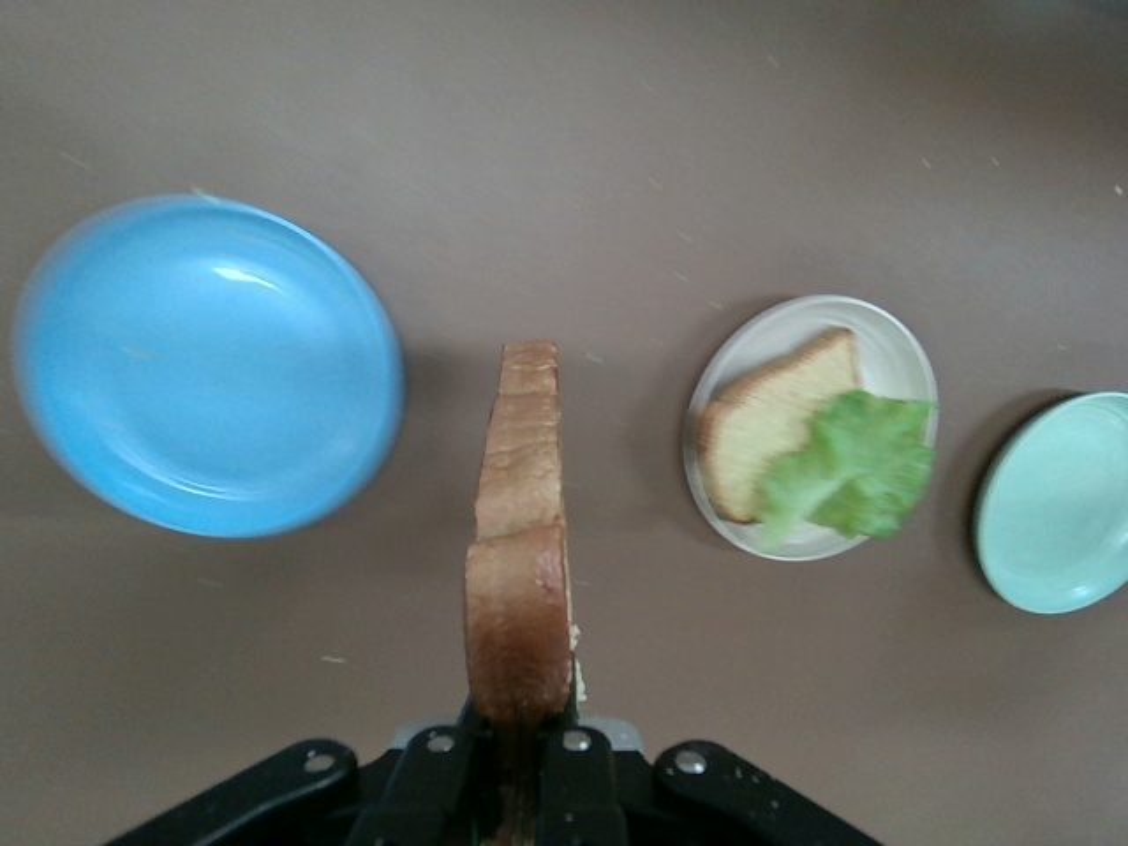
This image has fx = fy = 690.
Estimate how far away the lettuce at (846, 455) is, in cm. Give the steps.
True span ≈ 10.9 cm
Opposite edges: (846, 393), (846, 534)
Span in pixels = 534 - 393 = 141 px
Depth = focal length × true span / span in pixels = 690 × 10.9 / 141 = 53.3 cm
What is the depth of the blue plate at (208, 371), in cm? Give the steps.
True span ≈ 22.0 cm
Opposite edges: (31, 278), (385, 455)
Span in pixels = √((385 - 31)² + (455 - 278)²) = 396 px
Depth = focal length × true span / span in pixels = 690 × 22.0 / 396 = 38.3 cm
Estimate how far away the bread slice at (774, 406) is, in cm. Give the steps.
True span ≈ 14.9 cm
Opposite edges: (707, 492), (836, 328)
Span in pixels = √((836 - 707)² + (492 - 328)²) = 209 px
Depth = focal length × true span / span in pixels = 690 × 14.9 / 209 = 49.2 cm
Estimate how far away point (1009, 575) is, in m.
0.588
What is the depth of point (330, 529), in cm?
45.7
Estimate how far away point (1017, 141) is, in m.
0.498
